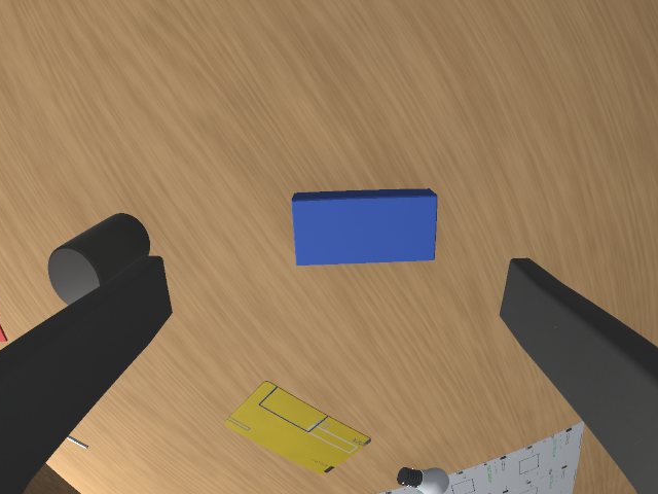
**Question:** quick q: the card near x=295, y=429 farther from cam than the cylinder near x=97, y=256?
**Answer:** Yes.

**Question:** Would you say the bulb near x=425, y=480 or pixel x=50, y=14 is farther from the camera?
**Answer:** The bulb near x=425, y=480.

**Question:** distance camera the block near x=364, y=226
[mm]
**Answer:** About 166 mm.

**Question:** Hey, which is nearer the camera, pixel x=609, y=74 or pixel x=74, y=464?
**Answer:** Pixel x=609, y=74.

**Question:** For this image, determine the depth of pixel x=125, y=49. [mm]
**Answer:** About 151 mm.

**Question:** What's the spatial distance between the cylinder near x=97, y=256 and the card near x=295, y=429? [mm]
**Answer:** About 164 mm.

